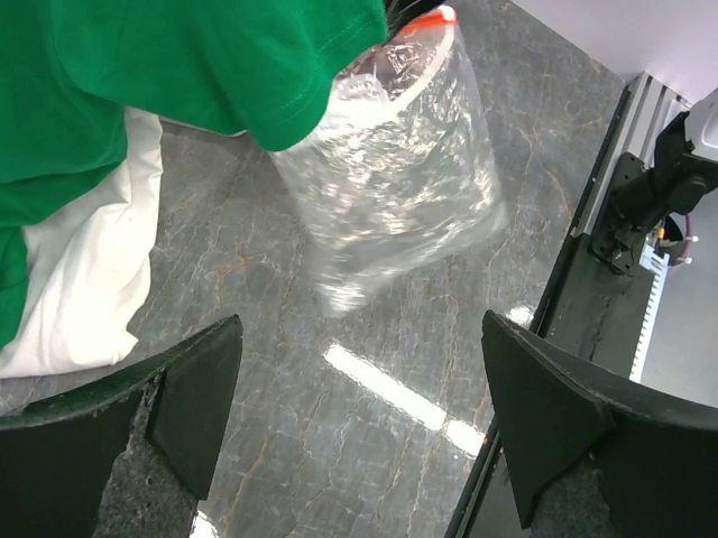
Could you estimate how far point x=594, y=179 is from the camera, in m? about 0.62 m
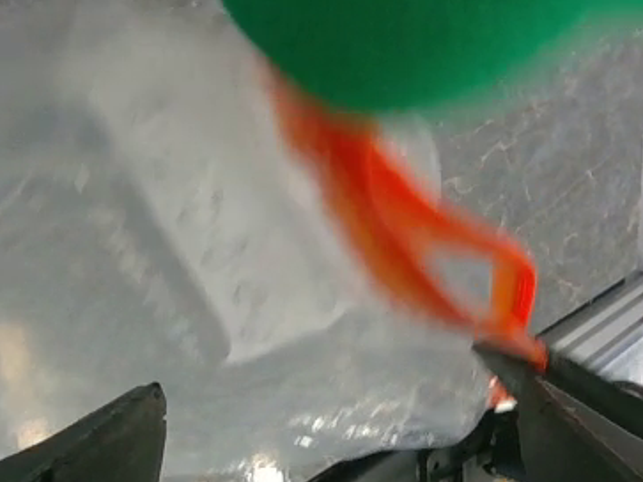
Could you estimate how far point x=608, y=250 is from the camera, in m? about 0.67 m
